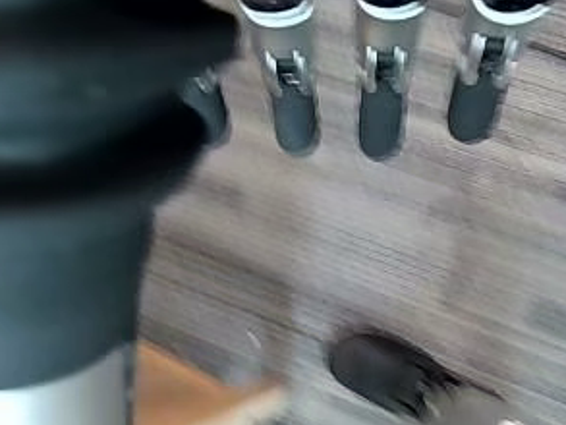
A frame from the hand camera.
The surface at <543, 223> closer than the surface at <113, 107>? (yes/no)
no
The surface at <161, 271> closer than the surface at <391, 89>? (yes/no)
no
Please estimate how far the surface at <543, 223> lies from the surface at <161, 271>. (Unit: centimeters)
37.8 centimeters
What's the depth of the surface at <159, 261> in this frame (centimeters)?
62.6 centimeters
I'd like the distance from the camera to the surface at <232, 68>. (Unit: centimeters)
64.7 centimeters
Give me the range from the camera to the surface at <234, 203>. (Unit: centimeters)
62.3 centimeters
